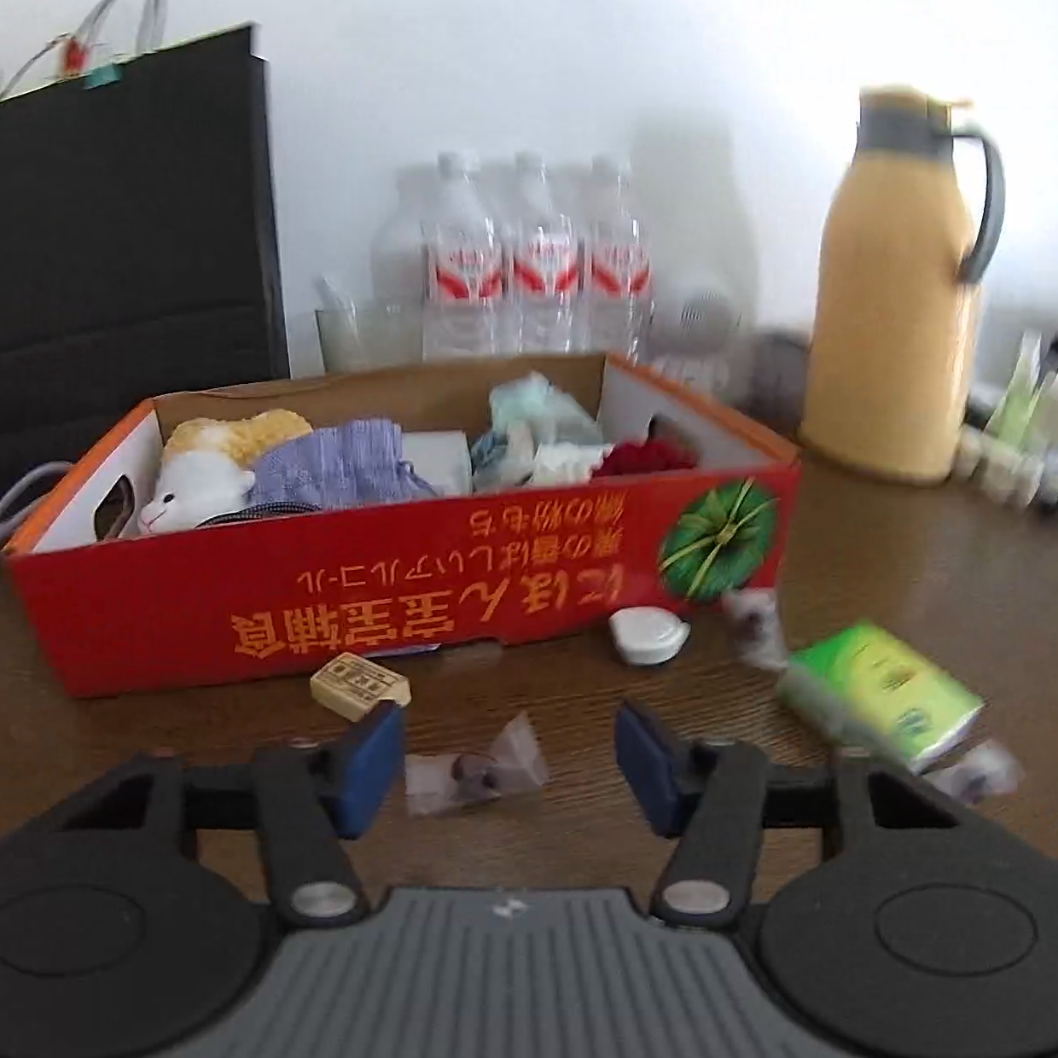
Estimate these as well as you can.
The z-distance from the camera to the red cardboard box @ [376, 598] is 23.0cm.
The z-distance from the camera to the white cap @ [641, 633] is 24.6cm.
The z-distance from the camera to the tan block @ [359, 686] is 22.0cm.
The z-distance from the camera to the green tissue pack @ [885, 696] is 19.4cm.
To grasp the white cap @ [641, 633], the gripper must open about 3.1cm.
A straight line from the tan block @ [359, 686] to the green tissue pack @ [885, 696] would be 18.7cm long.
